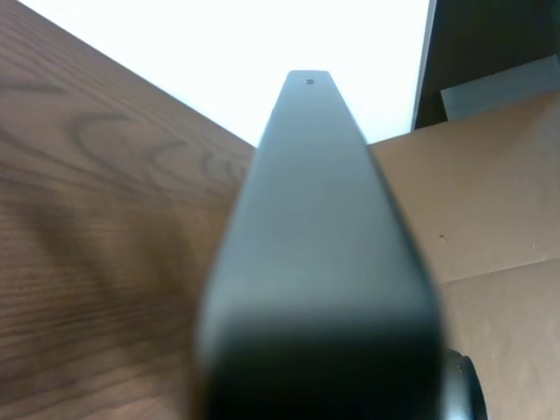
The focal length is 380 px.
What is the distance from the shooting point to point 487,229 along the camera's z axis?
0.93 metres

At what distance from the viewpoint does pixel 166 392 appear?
37.2 cm

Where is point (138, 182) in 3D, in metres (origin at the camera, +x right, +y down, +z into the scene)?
(-0.151, -0.029, 0.419)

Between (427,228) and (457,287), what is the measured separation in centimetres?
17.0

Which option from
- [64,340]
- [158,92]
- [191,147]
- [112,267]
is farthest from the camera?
[191,147]

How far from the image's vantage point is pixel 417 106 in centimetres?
85.0

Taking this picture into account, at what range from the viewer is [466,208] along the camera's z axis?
94.5 cm

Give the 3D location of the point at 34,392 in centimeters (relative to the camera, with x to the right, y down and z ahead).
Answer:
(-15.7, 11.7, 25.5)

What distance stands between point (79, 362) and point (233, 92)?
1.358 feet

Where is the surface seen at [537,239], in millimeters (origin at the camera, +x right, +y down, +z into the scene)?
(639, 74, 885)

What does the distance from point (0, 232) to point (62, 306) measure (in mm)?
67

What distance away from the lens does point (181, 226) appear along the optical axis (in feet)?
1.57

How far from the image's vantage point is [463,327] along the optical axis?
3.034 feet

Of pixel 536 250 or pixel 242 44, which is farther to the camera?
pixel 536 250

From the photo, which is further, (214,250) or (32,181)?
(214,250)

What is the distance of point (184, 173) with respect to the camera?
0.52m

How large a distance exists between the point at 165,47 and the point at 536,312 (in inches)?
38.44

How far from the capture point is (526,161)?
2.974 ft

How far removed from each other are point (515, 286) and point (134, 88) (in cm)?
93.3

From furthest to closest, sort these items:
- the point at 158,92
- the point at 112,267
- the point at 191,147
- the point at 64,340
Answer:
the point at 191,147
the point at 158,92
the point at 112,267
the point at 64,340

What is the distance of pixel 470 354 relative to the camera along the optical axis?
914 millimetres

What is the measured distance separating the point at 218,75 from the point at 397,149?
647 millimetres

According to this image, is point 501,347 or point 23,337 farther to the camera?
point 501,347
